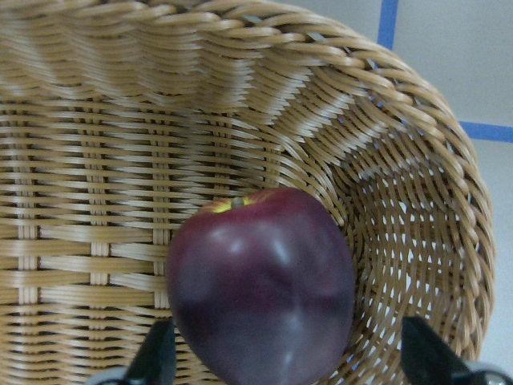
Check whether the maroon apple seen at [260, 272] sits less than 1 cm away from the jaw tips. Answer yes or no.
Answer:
No.
